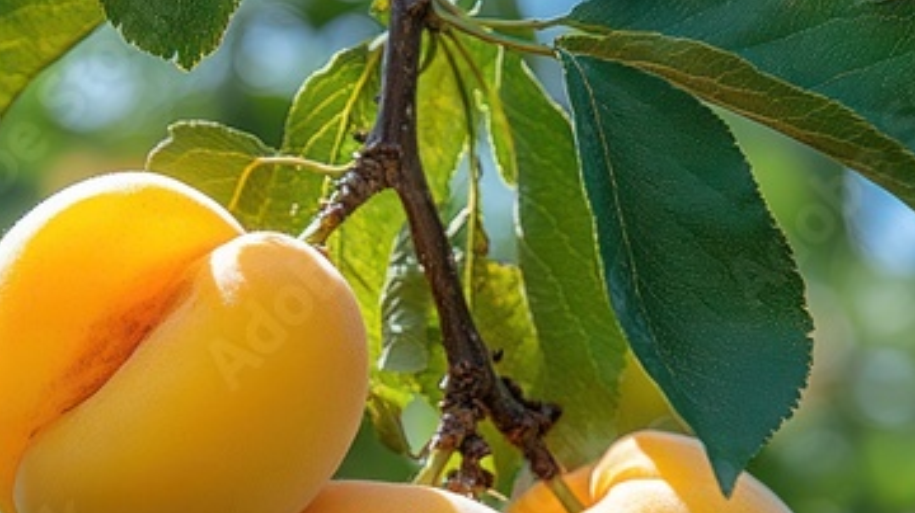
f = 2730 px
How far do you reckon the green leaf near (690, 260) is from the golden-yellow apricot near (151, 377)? Approx. 0.065 m
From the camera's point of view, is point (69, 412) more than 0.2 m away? Yes
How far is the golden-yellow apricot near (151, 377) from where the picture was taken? Approx. 0.301 m
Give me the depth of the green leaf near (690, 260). Approx. 0.317 m
